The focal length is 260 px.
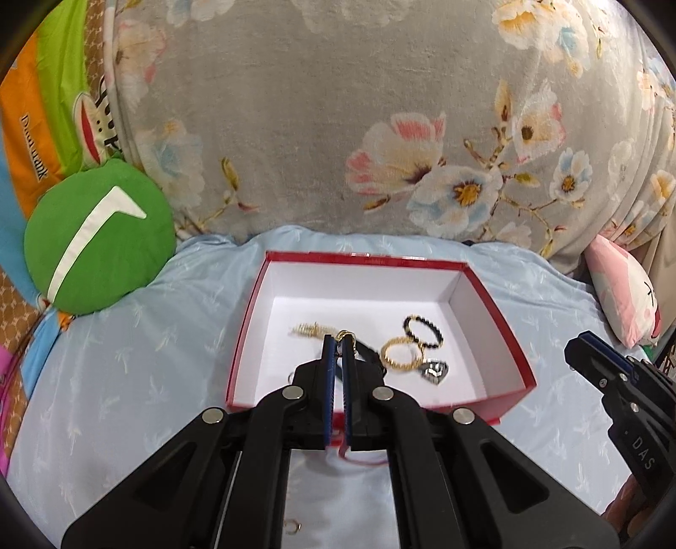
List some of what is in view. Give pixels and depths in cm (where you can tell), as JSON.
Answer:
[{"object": "green cushion", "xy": [97, 240]}, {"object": "small gold earring", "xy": [345, 333]}, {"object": "gold ring bracelet", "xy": [400, 355]}, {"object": "dark heart pendant", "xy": [434, 370], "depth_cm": 31.9}, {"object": "red box", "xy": [499, 333], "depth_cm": 30.0}, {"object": "grey floral blanket", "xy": [339, 126], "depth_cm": 38.3}]

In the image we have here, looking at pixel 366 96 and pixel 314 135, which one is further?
pixel 314 135

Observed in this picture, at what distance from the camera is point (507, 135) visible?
375mm

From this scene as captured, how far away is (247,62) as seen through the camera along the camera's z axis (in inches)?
11.28

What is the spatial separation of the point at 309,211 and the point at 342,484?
46.7 cm

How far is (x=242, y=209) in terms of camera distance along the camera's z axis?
0.49 meters

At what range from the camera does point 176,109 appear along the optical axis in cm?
32.4

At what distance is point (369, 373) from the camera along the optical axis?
0.09 m

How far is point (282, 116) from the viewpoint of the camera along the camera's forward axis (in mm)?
364

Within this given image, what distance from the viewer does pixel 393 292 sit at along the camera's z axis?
0.43 metres

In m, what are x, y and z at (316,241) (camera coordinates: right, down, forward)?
(-0.041, -0.064, 0.499)

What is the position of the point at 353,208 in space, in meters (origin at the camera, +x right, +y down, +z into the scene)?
(0.030, -0.133, 0.513)

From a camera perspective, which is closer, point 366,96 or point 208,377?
point 208,377

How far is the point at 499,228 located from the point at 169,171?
2.511 feet

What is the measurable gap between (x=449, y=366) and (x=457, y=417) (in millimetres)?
316

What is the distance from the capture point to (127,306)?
359 mm

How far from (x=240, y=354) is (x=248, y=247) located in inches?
11.66

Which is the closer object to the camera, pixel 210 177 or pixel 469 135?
pixel 469 135
